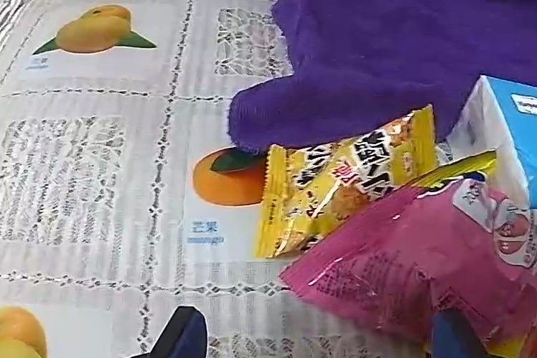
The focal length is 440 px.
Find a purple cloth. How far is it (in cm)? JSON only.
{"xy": [388, 32], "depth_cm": 31.9}
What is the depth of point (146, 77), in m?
0.25
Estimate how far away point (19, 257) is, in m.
0.17
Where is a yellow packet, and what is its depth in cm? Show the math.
Position in the image: (316, 187)
Edges: (261, 204), (435, 159)
Apparent span = sqrt((435 - 261)^2 + (204 - 159)^2) = 180 px
Physical span ≈ 8.2 cm
Depth = focal length * physical span / apparent span = 440 * 8.2 / 180 = 20.0 cm
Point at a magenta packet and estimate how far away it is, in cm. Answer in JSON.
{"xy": [420, 252], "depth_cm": 14.9}
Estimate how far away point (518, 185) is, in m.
0.18
